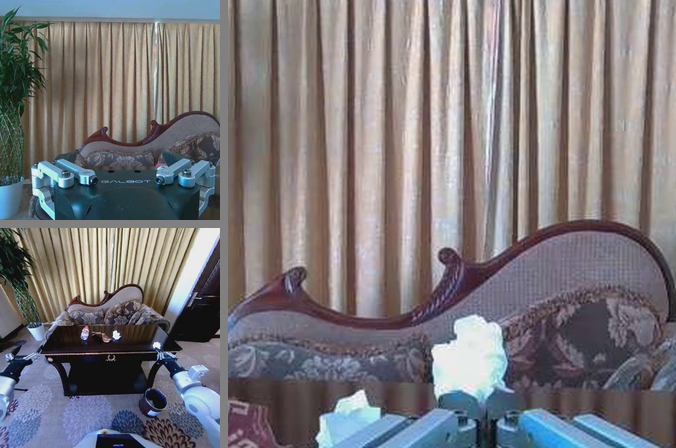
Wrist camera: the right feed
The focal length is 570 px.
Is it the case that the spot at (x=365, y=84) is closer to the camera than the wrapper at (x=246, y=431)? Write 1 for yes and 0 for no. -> 0
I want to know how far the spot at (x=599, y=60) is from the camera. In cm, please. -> 260.3 centimetres
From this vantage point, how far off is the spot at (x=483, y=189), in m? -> 2.582 metres
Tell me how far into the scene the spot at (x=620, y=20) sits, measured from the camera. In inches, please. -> 102.6 inches
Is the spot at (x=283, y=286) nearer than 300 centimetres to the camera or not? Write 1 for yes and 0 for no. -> 1
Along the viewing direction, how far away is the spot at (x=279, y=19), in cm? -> 265.0 centimetres
